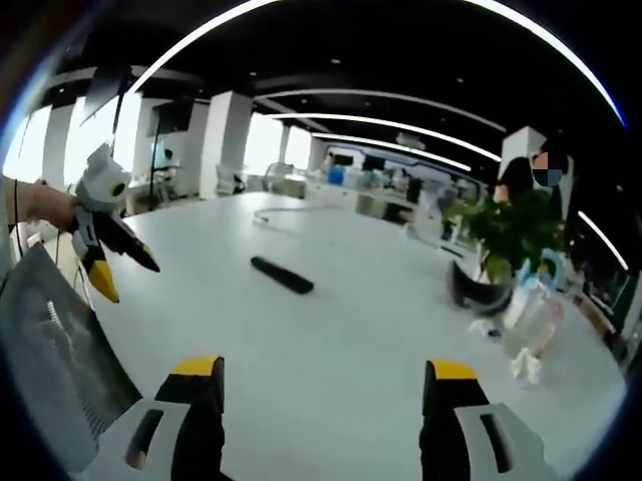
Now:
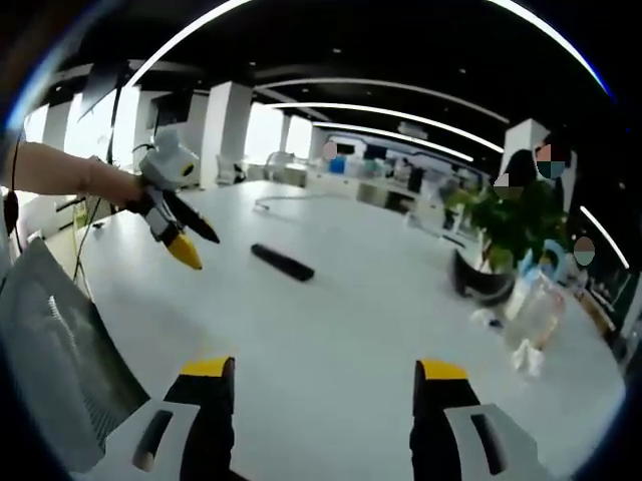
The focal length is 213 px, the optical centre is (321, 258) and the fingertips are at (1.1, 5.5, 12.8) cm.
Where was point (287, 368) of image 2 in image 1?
[285, 377]
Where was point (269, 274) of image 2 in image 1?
[268, 286]
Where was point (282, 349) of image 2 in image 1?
[280, 359]
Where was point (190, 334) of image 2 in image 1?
[188, 344]
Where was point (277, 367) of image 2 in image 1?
[274, 376]
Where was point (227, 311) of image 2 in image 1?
[225, 322]
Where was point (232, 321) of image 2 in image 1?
[230, 332]
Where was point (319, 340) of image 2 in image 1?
[318, 351]
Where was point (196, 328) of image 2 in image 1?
[194, 339]
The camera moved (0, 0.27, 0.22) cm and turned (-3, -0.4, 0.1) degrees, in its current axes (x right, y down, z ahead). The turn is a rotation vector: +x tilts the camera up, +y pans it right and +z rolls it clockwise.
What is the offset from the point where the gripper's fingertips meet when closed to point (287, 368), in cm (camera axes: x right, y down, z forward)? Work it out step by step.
In image 1: (285, 377)
Lens distortion: too large to triangulate
Depth ≈ 21.2 cm
Right of the camera ≈ -3.8 cm
Down from the camera ≈ 12.2 cm
Offset = (right, down, depth) − fingertips = (-3.8, 12.2, 21.2) − (1.1, 5.5, 12.8) = (-4.9, 6.7, 8.4) cm
Is that point where the fingertips would close? no
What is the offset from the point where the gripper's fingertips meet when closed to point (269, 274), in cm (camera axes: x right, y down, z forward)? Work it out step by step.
In image 1: (268, 286)
Lens distortion: small
With the camera's turn undone = (268, 286) rotated by (3, 0.4, -0.1) degrees = (270, 275)
Shift in x = 270 − 269 = 1 px, too small to triangulate
Depth ≈ 37.4 cm
Right of the camera ≈ -9.4 cm
Down from the camera ≈ 2.8 cm
Offset = (right, down, depth) − fingertips = (-9.4, 2.8, 37.4) − (1.1, 5.5, 12.8) = (-10.5, -2.7, 24.6) cm
Is that point where the fingertips would close? no
